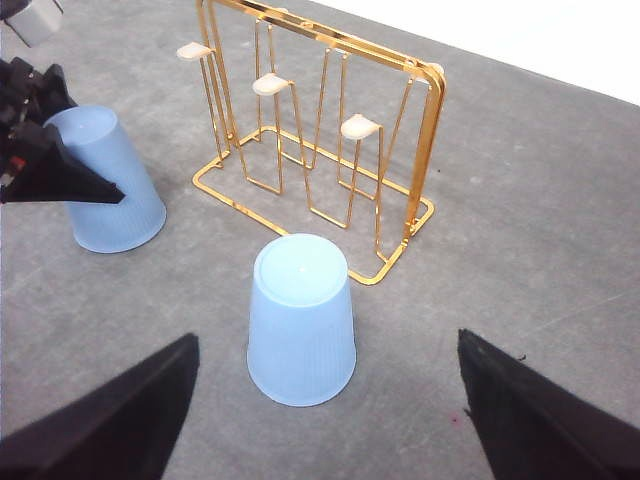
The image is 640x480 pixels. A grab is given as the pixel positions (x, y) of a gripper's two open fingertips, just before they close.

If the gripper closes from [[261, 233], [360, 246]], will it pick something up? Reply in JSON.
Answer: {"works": false, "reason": "misses"}

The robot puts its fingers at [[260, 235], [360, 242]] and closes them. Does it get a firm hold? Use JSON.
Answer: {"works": false, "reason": "misses"}

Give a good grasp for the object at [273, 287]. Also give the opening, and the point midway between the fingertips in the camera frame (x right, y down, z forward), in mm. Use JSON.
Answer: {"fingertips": [[234, 309], [366, 306]], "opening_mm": 83, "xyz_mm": [-18, 44, 285]}

